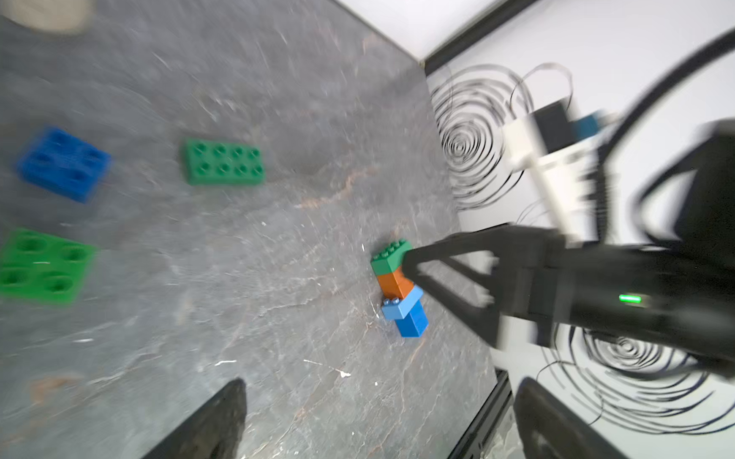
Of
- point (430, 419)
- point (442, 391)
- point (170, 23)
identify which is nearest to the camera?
point (170, 23)

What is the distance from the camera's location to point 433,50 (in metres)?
0.696

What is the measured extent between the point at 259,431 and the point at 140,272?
15.8cm

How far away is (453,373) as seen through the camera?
1.611ft

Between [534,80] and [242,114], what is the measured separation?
1.967 feet

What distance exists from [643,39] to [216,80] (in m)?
0.694

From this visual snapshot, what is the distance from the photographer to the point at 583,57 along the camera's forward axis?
54.0cm

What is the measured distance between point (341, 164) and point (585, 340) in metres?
0.579

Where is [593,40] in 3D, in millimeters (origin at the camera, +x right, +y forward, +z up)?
(436, 530, 341)

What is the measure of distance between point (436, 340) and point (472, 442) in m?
0.170

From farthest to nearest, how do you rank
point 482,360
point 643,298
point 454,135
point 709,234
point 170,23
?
point 454,135, point 482,360, point 170,23, point 643,298, point 709,234

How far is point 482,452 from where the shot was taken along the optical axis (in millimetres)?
483

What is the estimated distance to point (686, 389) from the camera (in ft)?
1.521

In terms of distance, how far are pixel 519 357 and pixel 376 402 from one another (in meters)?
0.445

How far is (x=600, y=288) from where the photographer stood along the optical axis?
167 millimetres

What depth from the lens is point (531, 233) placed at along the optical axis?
15.3 centimetres

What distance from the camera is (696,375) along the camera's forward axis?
1.492 feet

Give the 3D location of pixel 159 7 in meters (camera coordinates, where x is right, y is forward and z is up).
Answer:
(-0.192, 0.270, 0.192)

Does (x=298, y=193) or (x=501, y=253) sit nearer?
(x=501, y=253)

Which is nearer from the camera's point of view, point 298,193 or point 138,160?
point 138,160

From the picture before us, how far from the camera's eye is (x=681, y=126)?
0.453m

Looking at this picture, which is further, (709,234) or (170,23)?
(170,23)

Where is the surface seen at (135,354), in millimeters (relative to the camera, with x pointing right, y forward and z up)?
(-162, 205, -83)
